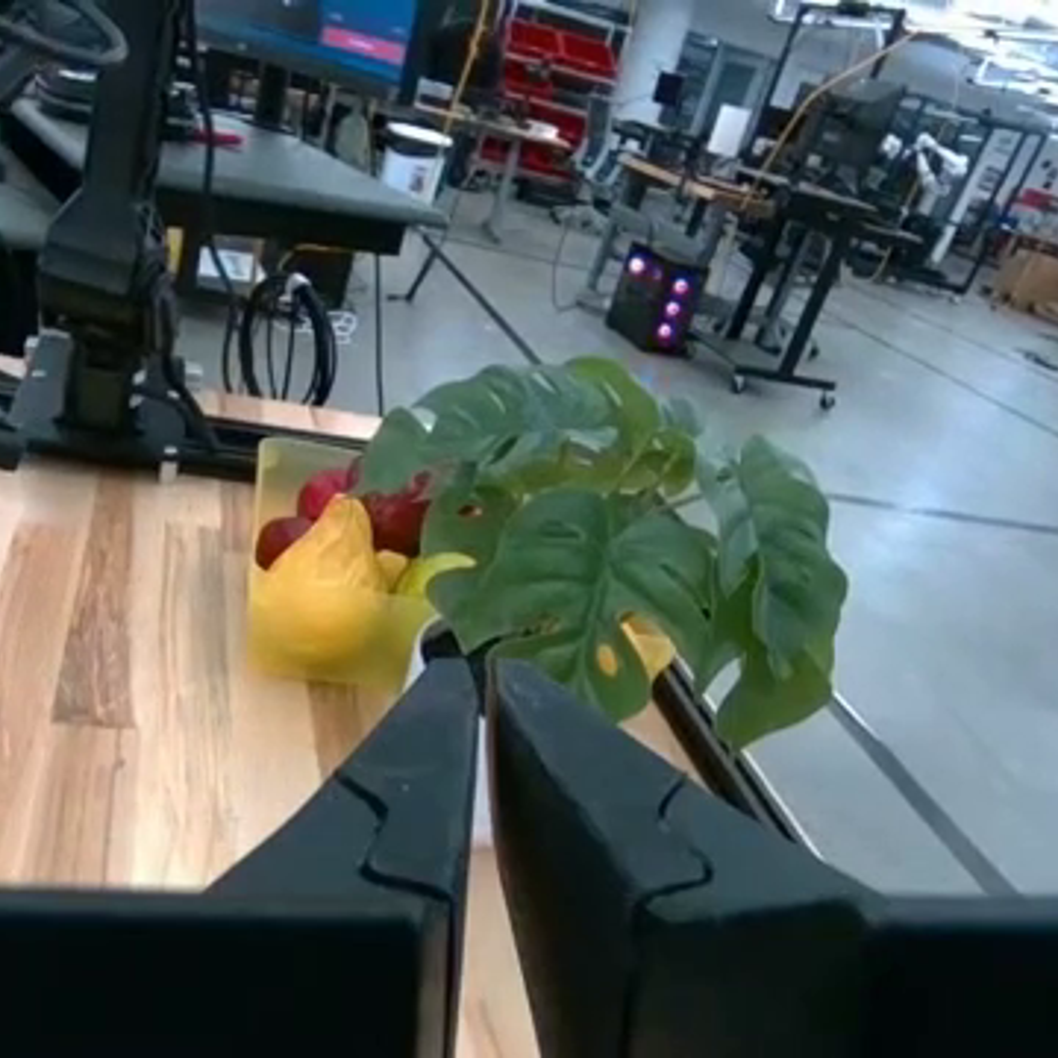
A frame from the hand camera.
Measured across, the yellow fruit near <318, 601> comes to 7.8 cm.
The z-distance from the camera to the yellow fruit near <318, 601> is 52.0 cm.
